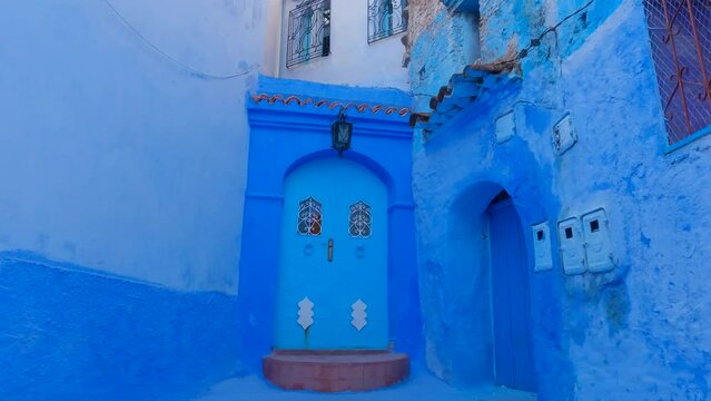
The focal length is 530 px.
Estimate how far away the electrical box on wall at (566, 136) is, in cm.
376.2
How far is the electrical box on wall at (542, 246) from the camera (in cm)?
403.9
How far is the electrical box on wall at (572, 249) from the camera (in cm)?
361.3
